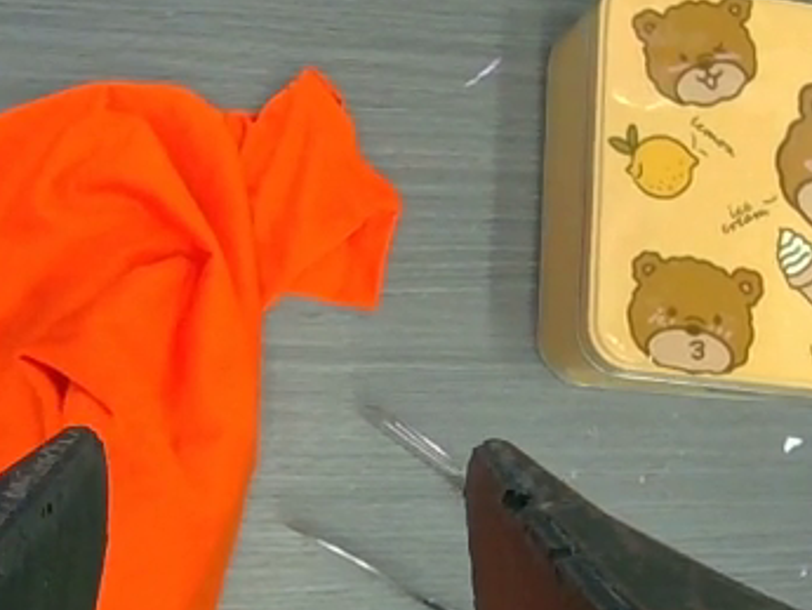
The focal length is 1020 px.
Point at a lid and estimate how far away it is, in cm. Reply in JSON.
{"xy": [773, 175], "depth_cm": 45.7}
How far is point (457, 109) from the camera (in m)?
0.504
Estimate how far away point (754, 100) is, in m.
0.462
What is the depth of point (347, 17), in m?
0.502
